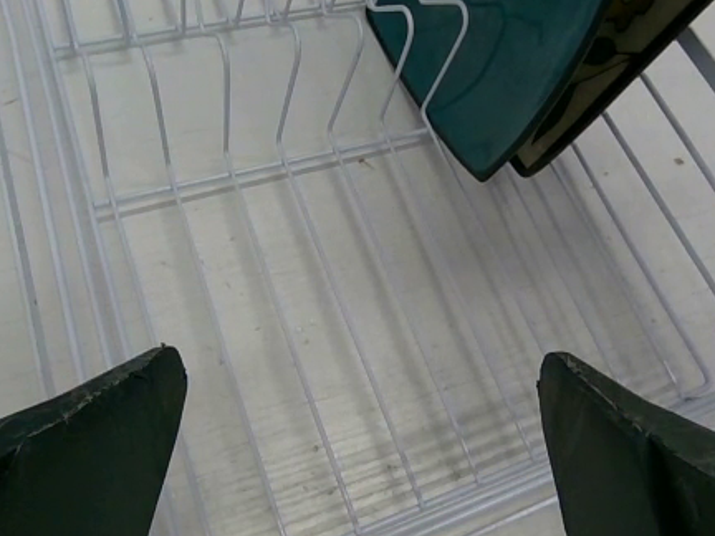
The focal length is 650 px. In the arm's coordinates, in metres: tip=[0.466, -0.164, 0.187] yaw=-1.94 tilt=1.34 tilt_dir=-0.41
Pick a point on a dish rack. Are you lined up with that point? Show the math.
Dish rack: pixel (234, 191)
Spot straight below the gripper: (303, 486)
Offset right in the image ≈ -0.047 m
Offset up in the image ≈ 0.154 m
Image right, in the arm's axes = (cos(yaw), sin(yaw)) = (cos(-1.94), sin(-1.94)) = (-0.361, -0.933)
Image up, in the arm's axes = (-sin(yaw), cos(yaw)) = (0.933, -0.361)
Move = offset right * image right + offset up * image up = -0.047 * (-0.361, -0.933) + 0.154 * (0.933, -0.361) = (0.161, -0.012) m
Goal = tip + move = (0.466, -0.164) + (0.161, -0.012) = (0.627, -0.176) m
Length of the move = sqrt(0.161^2 + (-0.012)^2) = 0.161 m
Lined up (within 0.02 m)? 0.161 >= 0.02, so no
